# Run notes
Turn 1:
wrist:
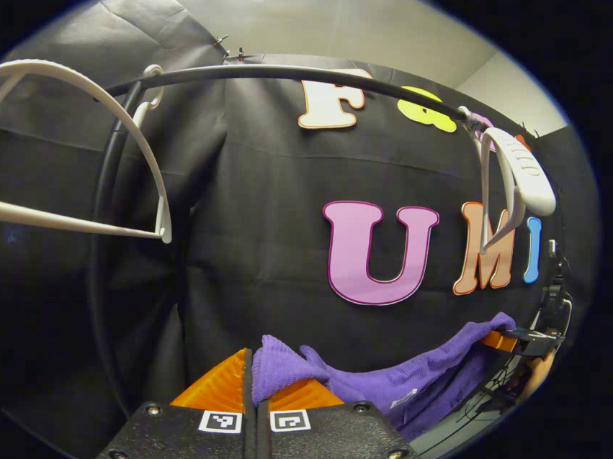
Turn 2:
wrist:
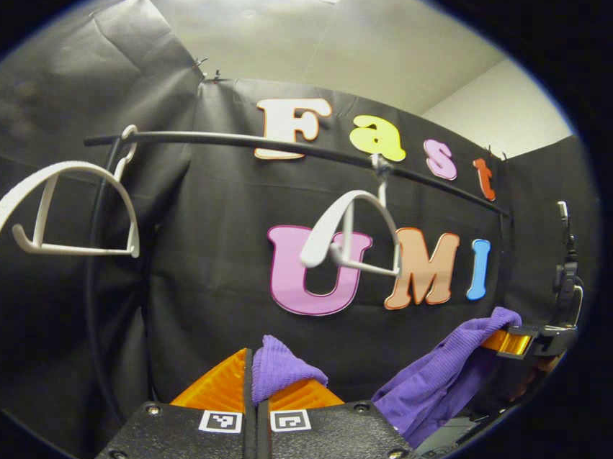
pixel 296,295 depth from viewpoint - 63.6cm
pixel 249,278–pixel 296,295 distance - 14.2cm
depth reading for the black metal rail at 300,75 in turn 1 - 16.3cm
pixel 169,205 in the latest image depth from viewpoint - 56.1cm
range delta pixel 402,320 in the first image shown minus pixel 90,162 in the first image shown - 35.2cm
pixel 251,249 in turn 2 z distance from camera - 62.2cm
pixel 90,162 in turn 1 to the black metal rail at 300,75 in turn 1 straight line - 28.4cm
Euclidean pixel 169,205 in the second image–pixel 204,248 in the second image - 17.8cm
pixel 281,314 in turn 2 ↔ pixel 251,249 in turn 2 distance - 22.8cm
